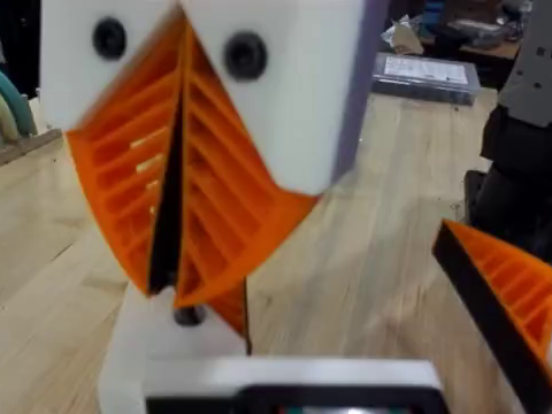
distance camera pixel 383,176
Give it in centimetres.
57.5 centimeters

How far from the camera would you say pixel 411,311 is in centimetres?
38.4 centimeters

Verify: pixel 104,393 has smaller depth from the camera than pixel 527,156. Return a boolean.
true

